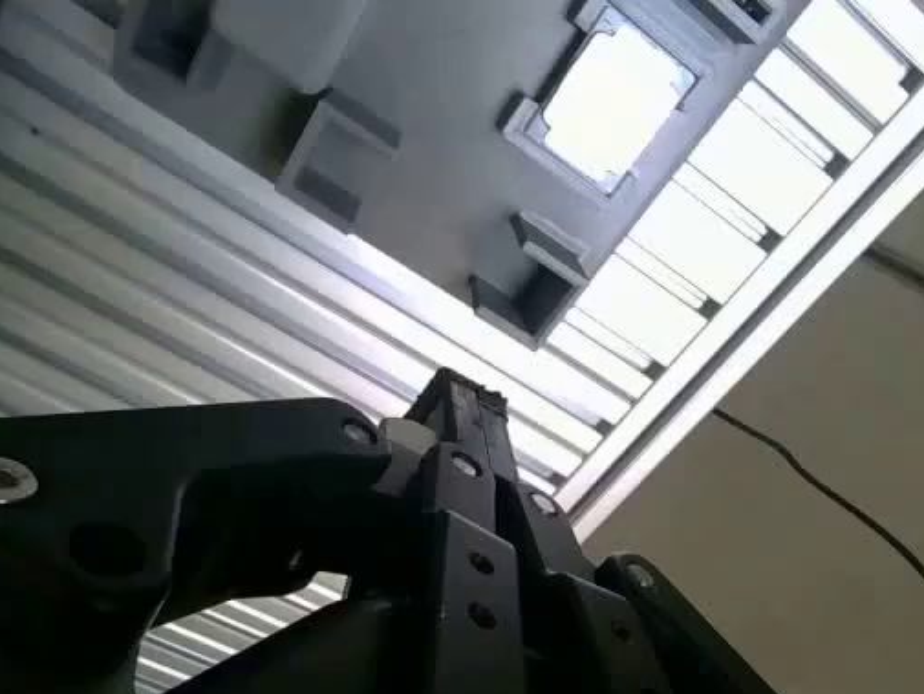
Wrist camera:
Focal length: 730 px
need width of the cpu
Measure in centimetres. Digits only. 4.3
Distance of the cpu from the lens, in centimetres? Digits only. 28.1
